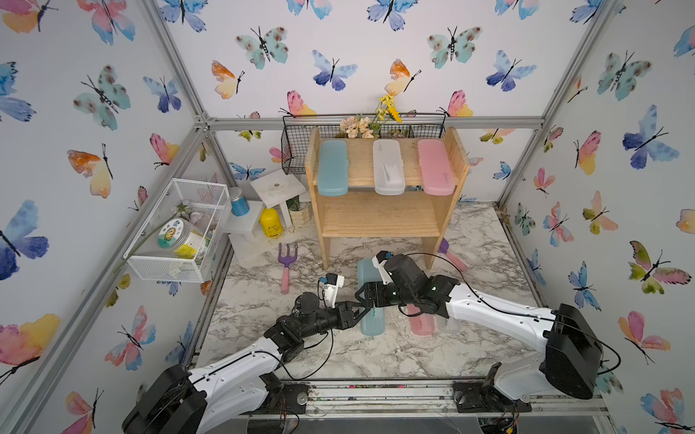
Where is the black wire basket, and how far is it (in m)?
(294, 138), 0.978 m
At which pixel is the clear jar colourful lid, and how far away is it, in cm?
(175, 233), 64.2 cm
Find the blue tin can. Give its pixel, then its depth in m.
(240, 205), 0.956 m
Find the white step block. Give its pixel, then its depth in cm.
(247, 243), 108.0 cm
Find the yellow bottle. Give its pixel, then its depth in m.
(272, 225), 1.037 m
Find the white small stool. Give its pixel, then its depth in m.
(276, 187), 0.970 m
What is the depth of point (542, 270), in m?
1.02
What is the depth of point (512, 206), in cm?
120.9
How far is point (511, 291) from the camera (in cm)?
96.9
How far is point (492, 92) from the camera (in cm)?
89.8
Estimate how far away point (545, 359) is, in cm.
43.7
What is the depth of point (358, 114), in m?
0.91
